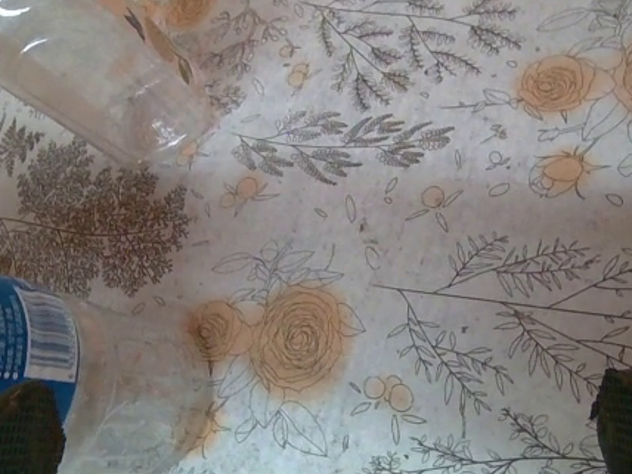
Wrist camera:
* **the spot at <437, 281> camera depth (cm):** 21.5
* **lens-to-slim bottle seen at <64, 14> distance (cm):** 21.8
* **measured depth of the spot at <129, 76> (cm):** 24.8
* **the spot at <124, 174> to the slim bottle seen at <64, 14> straight line (cm):** 10.4
